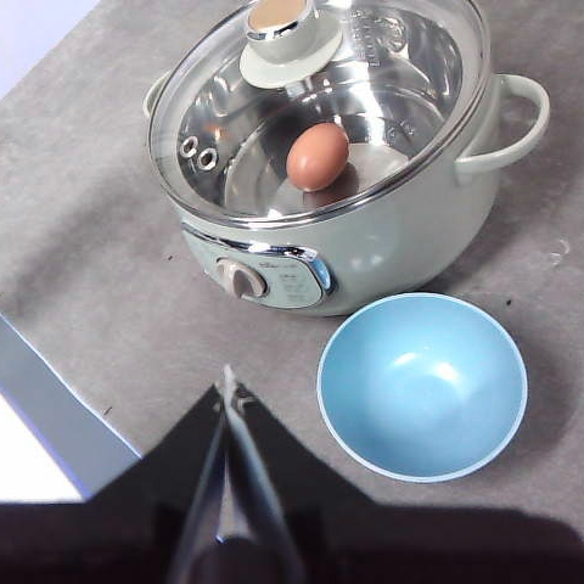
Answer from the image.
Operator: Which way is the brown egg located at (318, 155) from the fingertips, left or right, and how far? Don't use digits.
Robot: right seven centimetres
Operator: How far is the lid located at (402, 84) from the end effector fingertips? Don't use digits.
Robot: thirty-nine centimetres
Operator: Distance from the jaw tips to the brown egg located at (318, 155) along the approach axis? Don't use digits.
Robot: thirty-one centimetres
